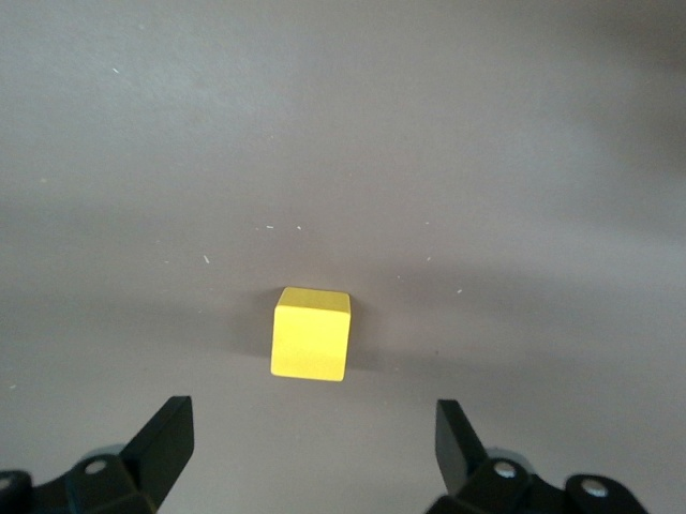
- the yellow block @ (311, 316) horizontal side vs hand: left
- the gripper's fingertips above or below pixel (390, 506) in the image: above
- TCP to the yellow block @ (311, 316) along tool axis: 4.4in
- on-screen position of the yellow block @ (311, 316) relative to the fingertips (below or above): above
